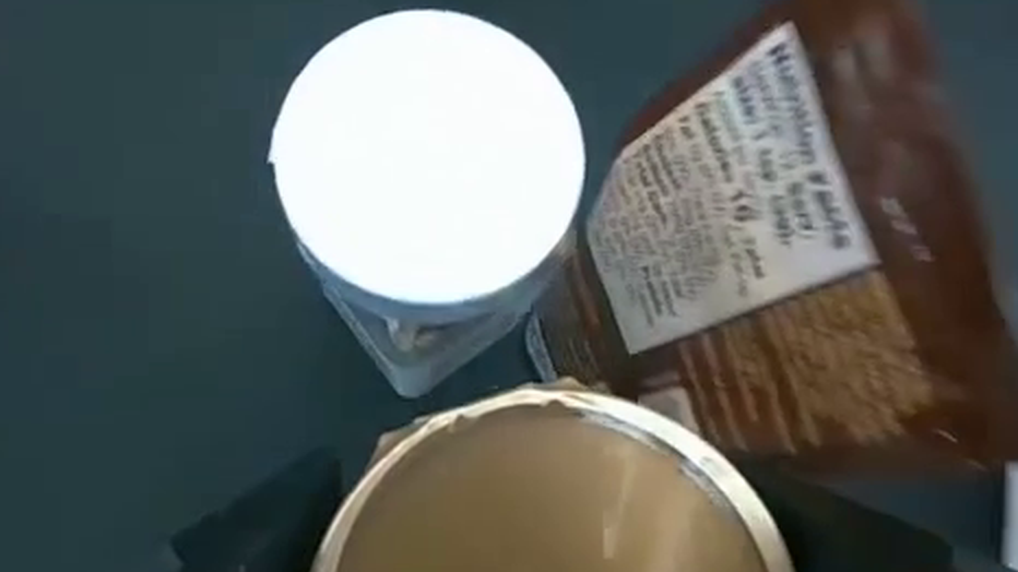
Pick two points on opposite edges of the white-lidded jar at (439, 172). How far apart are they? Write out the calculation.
True size ≈ 4.7 cm
Edge pixels: (311, 266), (562, 83)
Size in pixels = √((562 − 311)² + (266 − 83)²) = 311 px
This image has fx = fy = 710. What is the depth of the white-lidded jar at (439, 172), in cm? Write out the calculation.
Depth = focal length × true size / size in pixels = 710 × 4.7 / 311 = 10.7 cm
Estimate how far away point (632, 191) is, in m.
0.150
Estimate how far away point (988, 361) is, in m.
0.096
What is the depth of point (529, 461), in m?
0.085
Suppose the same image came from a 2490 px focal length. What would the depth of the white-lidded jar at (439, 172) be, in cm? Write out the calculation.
Depth = focal length × true size / size in pixels = 2490 × 4.7 / 311 = 37.6 cm
